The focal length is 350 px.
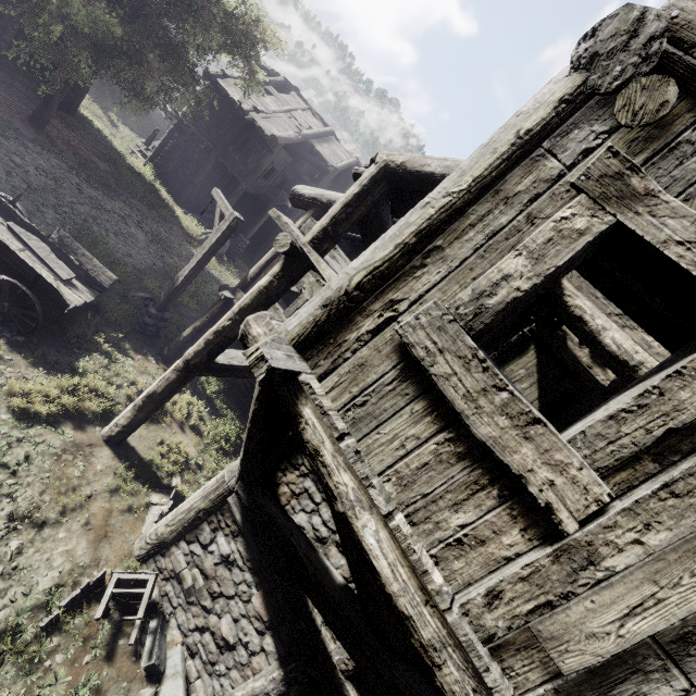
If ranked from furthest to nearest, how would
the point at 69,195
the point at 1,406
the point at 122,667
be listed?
1. the point at 69,195
2. the point at 1,406
3. the point at 122,667

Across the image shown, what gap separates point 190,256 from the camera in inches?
656

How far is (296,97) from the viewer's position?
22.8 m

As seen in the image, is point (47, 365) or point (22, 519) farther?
point (47, 365)

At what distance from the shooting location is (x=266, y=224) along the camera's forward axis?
2525 cm

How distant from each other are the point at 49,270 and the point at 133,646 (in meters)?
7.40

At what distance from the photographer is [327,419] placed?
7.19ft

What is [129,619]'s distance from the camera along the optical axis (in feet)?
16.3

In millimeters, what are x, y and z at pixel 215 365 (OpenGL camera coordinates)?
(-2423, -329, -6383)

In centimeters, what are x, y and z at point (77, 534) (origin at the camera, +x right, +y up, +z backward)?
(-409, -282, -527)

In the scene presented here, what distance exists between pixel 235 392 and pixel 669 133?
37.5 ft

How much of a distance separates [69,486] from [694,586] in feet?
24.2

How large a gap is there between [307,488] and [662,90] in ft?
15.9

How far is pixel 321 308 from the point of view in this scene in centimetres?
237

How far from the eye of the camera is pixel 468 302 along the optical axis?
2.00m

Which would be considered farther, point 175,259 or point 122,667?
point 175,259

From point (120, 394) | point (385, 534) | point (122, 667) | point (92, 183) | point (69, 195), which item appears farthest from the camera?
point (92, 183)

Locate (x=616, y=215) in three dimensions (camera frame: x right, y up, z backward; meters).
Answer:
(1.36, 0.67, -1.76)

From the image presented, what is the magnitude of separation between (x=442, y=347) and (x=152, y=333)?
33.5ft

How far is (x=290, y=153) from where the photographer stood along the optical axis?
2208 centimetres

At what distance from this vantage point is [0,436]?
536 centimetres

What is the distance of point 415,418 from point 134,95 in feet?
52.8

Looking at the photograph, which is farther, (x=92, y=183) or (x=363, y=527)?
(x=92, y=183)
